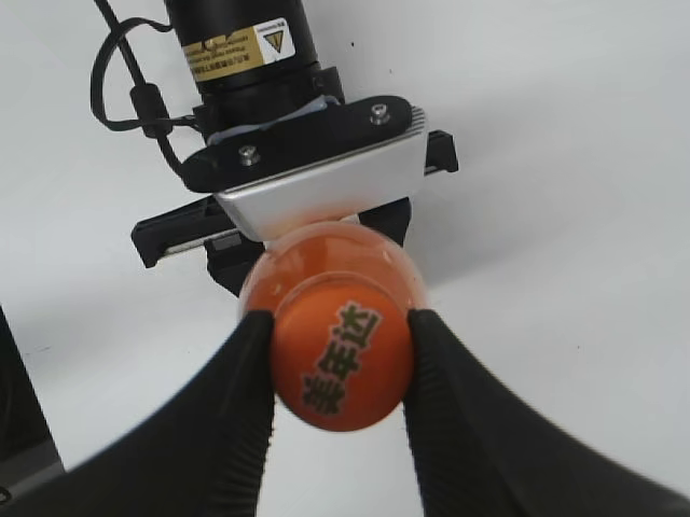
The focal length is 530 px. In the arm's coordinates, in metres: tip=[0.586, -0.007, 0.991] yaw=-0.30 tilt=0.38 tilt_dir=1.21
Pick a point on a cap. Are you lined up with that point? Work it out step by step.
Cap: pixel (343, 366)
Spot straight below the gripper: (342, 350)
Gap right in the picture ≈ 0.000 m
Gap up in the picture ≈ 0.001 m
Picture right, in the arm's axes = (cos(yaw), sin(yaw)) = (cos(-0.30), sin(-0.30)) = (0.955, -0.296)
Picture up, in the arm's axes = (-sin(yaw), cos(yaw)) = (0.296, 0.955)
Move = gap right × picture right + gap up × picture up = 0.000 × (0.955, -0.296) + 0.001 × (0.296, 0.955) = (0.000, 0.001) m
New position = tip + move = (0.586, -0.007) + (0.000, 0.001) = (0.586, -0.006) m
Distance to move = √(0.000² + 0.001²) = 0.001 m
Lined up (within 0.02 m)? 0.001 < 0.02, so yes
